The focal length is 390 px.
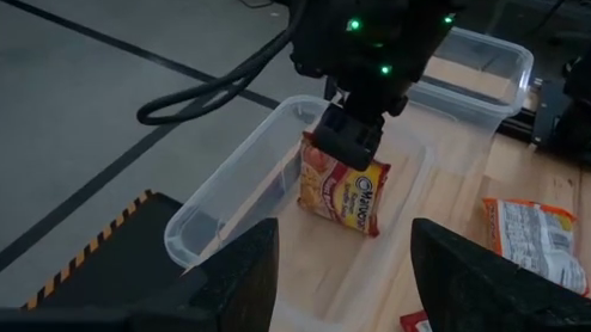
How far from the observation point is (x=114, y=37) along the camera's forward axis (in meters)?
2.491

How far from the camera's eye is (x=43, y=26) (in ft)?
8.351

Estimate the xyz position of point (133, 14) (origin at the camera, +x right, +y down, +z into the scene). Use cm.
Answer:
(-110.6, -103.4, 271.1)

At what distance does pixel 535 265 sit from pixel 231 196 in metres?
0.365

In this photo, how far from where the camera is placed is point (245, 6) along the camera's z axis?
285.4cm

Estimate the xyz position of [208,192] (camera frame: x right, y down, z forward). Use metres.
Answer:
(-0.086, 0.027, 0.390)

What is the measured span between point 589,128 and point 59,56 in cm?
260.1

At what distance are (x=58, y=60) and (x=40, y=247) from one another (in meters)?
1.310

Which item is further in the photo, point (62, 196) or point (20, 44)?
point (20, 44)

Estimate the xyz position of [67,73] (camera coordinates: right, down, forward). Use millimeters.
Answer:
(-1262, -514, 2209)

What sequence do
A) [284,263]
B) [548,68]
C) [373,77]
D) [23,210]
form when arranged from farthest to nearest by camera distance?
[548,68] → [23,210] → [284,263] → [373,77]

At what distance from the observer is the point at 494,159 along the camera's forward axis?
0.617 metres

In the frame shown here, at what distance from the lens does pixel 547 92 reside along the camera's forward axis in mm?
685

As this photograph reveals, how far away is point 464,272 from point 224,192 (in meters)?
0.360

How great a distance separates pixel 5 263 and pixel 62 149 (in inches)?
22.73

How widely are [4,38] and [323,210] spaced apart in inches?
108.91

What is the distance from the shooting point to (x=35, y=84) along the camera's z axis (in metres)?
2.137

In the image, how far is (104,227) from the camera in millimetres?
1532

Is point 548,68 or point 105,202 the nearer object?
point 105,202

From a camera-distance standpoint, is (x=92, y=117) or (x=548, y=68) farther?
(x=548, y=68)

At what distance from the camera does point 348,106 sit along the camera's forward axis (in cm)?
33.2

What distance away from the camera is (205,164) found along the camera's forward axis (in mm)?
1778

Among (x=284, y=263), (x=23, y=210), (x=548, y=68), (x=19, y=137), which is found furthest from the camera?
(x=548, y=68)
